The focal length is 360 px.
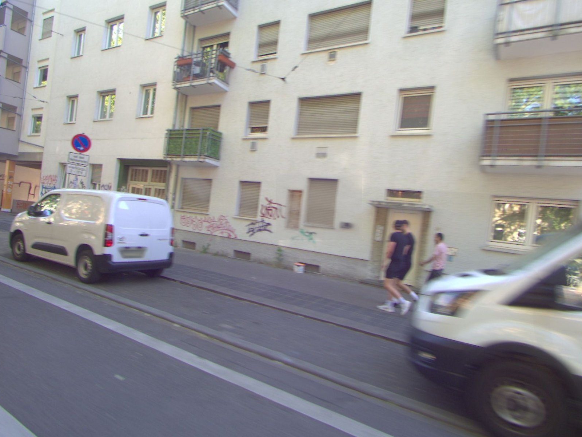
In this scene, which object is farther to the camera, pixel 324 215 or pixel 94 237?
pixel 324 215

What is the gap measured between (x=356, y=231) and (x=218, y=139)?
244 inches

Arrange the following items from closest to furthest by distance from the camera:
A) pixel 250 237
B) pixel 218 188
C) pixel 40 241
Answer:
pixel 40 241
pixel 250 237
pixel 218 188

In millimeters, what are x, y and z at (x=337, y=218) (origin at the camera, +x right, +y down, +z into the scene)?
(1424, 3, 11094)

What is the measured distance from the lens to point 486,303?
332cm

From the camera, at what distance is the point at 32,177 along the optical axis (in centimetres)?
2675

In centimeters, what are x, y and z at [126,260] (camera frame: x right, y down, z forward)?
(-324, 79, 692)

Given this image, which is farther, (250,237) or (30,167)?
(30,167)

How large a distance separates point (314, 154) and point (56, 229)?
732 centimetres

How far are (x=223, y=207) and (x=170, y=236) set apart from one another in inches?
212

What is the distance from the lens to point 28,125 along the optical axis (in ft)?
69.0

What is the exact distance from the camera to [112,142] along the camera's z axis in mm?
16486

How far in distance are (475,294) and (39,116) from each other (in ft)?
81.2

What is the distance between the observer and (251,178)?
1264 centimetres

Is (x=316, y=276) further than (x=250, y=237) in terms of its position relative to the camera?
No

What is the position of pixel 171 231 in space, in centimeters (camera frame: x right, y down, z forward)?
(-267, 27, 787)

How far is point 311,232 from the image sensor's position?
37.2 feet

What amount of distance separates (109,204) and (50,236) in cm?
189

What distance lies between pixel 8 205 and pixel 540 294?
27.6 metres

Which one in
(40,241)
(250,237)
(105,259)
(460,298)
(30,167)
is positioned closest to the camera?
(460,298)

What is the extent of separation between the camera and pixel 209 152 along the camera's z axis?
12900 mm

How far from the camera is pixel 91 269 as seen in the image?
6685 mm

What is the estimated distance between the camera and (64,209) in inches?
290
